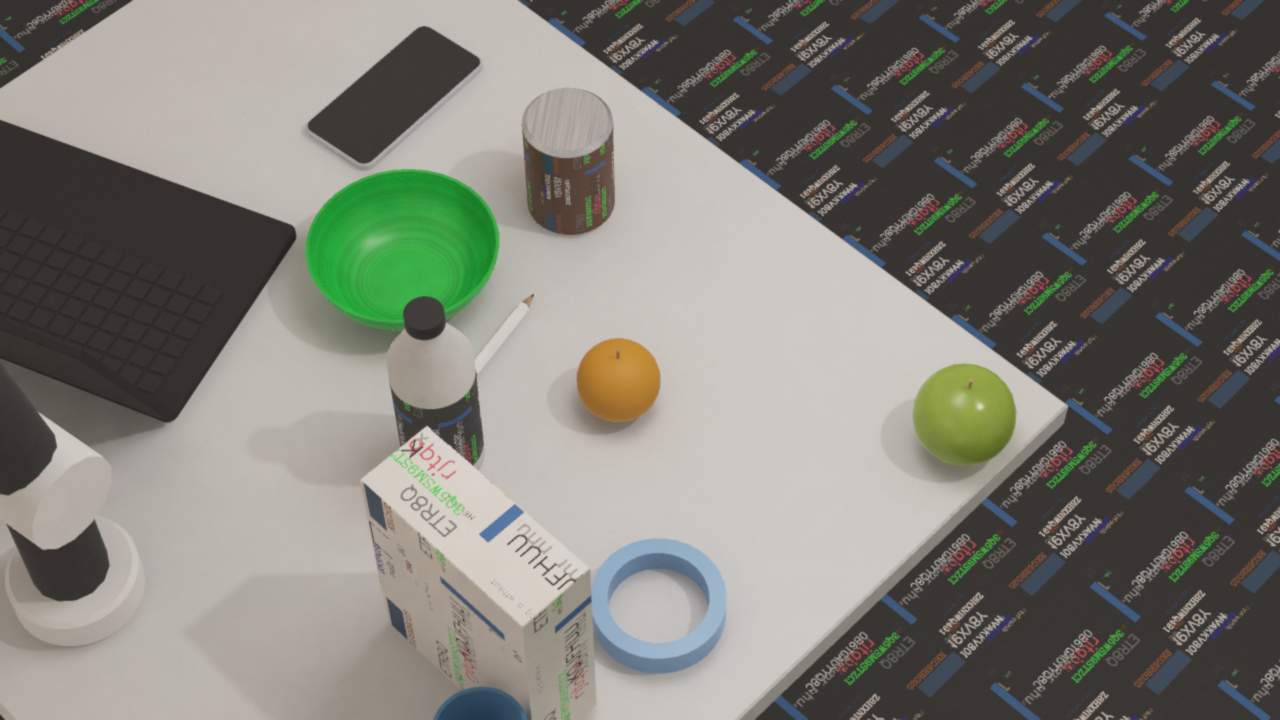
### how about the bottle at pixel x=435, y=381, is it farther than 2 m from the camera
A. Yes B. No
B. No

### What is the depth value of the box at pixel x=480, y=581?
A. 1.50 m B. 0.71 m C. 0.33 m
A. 1.50 m

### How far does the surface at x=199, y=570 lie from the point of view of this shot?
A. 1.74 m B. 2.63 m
A. 1.74 m

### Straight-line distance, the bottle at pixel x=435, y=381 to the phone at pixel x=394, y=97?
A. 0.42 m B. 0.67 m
A. 0.42 m

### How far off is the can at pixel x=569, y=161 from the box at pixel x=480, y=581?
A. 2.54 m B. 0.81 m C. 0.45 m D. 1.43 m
C. 0.45 m

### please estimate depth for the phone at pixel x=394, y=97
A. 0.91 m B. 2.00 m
B. 2.00 m

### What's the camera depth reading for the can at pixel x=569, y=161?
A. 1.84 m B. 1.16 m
A. 1.84 m

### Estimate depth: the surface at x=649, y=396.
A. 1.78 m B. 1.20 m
A. 1.78 m

